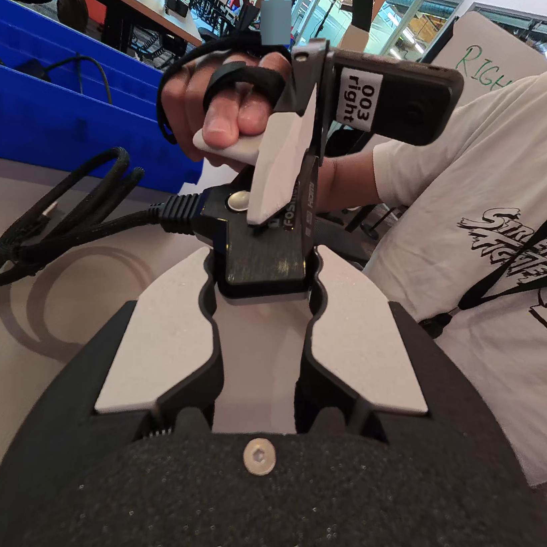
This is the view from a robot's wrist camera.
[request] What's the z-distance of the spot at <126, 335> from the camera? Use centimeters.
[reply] 7.7 cm
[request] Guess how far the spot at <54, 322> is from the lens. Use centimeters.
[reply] 21.3 cm
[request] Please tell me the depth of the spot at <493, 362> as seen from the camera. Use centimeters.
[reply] 33.7 cm
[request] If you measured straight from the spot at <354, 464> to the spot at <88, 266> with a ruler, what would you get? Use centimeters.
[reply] 29.1 cm
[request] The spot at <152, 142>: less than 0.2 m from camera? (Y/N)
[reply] N
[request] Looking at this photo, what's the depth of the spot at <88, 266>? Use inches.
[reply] 10.2 in
